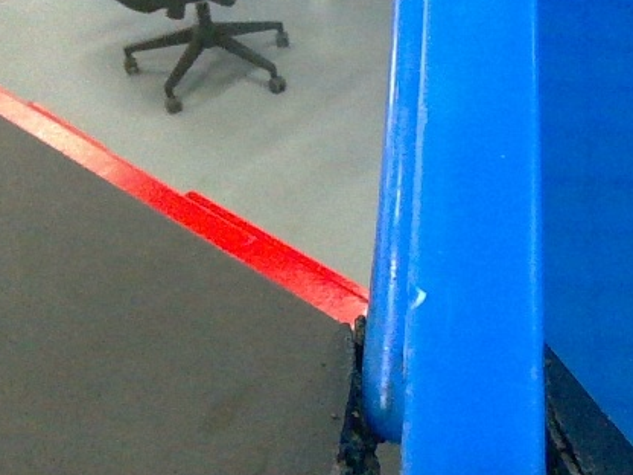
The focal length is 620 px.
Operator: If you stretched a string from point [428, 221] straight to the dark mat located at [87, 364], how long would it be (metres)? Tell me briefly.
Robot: The distance of point [428, 221] from the dark mat located at [87, 364] is about 0.408 m.
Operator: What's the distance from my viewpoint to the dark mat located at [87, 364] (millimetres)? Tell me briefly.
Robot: The estimated depth of the dark mat located at [87, 364] from the camera is 436 mm.
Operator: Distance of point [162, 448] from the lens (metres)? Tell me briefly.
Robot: The range from the camera to point [162, 448] is 0.383 m.
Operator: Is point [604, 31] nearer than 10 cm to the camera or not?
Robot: no
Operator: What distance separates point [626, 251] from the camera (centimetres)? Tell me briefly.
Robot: From the viewpoint of this photo, point [626, 251] is 22.3 cm away.
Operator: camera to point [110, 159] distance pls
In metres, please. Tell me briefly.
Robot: Point [110, 159] has a depth from the camera of 0.629 m.
